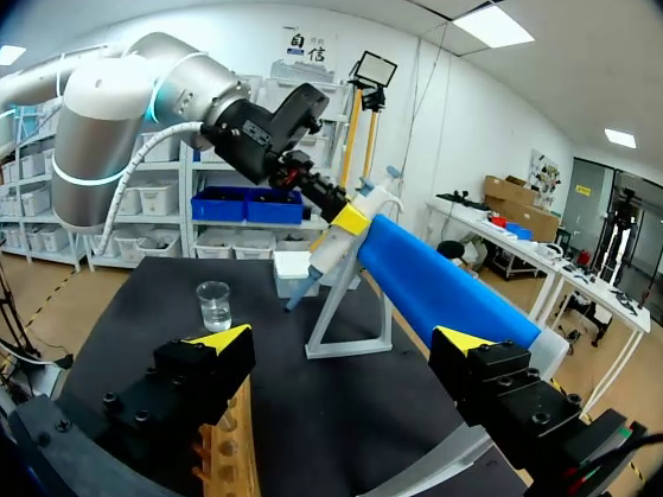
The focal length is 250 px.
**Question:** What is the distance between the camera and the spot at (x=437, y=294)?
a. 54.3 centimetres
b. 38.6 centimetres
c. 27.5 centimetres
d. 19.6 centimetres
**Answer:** d

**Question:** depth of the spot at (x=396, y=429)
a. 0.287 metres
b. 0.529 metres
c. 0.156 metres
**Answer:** a

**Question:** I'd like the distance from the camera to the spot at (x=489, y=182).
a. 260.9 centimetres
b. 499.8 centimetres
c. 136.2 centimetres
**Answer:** a

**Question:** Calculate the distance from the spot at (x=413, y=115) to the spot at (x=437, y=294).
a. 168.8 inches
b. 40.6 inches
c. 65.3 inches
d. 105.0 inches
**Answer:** d

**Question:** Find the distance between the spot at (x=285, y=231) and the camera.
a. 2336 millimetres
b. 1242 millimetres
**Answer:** a

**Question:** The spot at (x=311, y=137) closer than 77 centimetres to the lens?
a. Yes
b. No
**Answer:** b

